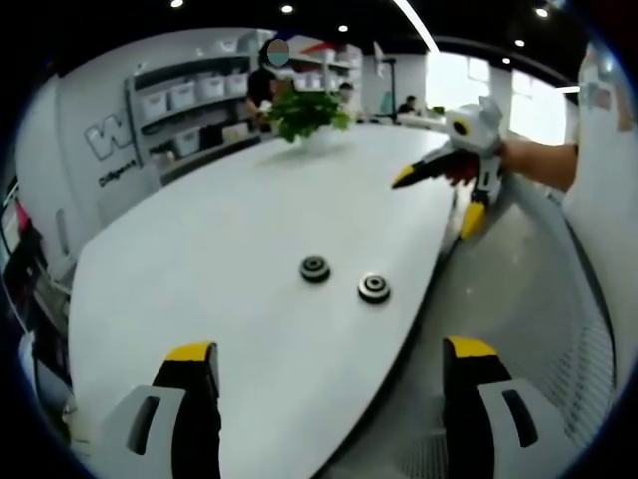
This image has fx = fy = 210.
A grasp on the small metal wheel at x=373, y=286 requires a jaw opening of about 4.1 cm.
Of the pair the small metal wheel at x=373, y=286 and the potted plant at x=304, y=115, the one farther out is the potted plant.
